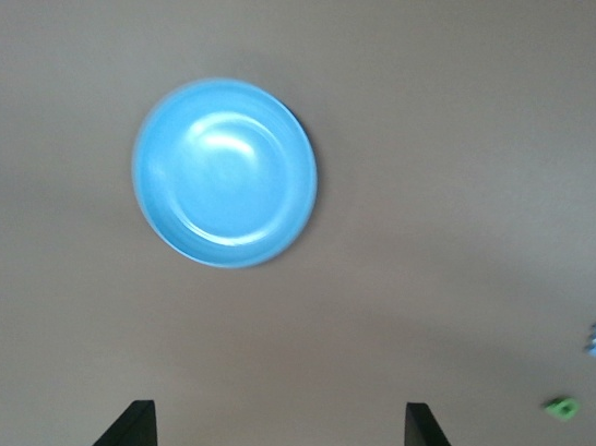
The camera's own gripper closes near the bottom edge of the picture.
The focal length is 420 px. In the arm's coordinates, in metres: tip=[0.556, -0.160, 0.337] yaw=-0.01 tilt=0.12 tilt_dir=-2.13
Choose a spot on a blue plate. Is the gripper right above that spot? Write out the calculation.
Blue plate: at (224, 163)
Spot straight below the gripper: (316, 264)
Gap right in the image ≈ -0.102 m
Gap up in the image ≈ 0.118 m
Image right, in the arm's axes = (cos(yaw), sin(yaw)) = (cos(-0.01), sin(-0.01)) = (1.000, -0.010)
Image up, in the arm's axes = (-sin(yaw), cos(yaw)) = (0.010, 1.000)
Move = gap right * image right + gap up * image up = -0.102 * (1.000, -0.010) + 0.118 * (0.010, 1.000) = (-0.101, 0.119) m
New position = tip + move = (0.556, -0.160) + (-0.101, 0.119) = (0.455, -0.041) m
Length of the move = sqrt((-0.101)^2 + 0.119^2) = 0.156 m
Lined up (within 0.02 m)? 0.156 >= 0.02, so no
